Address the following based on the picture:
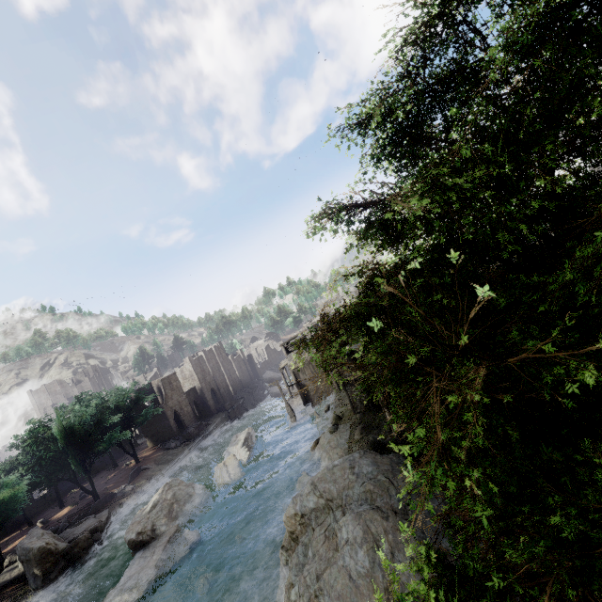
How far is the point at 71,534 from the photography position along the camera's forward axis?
93.0ft

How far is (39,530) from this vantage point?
26.2 metres

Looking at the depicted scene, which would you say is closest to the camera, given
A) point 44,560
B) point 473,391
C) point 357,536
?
point 473,391

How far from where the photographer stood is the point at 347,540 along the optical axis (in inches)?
462

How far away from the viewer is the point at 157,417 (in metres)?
50.5

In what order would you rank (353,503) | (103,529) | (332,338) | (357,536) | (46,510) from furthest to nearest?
(46,510)
(103,529)
(353,503)
(357,536)
(332,338)

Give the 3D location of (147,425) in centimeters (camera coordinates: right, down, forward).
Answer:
(-2612, 2117, 5112)

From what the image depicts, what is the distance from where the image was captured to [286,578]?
1489cm

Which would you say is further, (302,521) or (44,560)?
(44,560)

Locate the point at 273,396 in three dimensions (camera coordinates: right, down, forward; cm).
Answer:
(-568, 1955, 6162)

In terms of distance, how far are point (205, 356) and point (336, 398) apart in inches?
1437

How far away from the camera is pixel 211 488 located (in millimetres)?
30250

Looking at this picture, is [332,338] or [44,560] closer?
[332,338]

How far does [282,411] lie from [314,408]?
923 cm

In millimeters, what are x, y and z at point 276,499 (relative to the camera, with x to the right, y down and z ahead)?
(-1977, 15705, 23875)

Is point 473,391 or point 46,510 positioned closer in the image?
point 473,391

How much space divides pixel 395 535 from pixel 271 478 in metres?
19.4

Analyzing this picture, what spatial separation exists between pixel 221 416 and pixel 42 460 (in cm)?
2923

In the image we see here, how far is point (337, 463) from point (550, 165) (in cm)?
1675

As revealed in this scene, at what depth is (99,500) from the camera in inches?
1346

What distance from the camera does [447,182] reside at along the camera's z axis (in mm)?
4461

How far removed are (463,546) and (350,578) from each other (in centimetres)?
1020

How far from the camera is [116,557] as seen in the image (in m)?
25.5
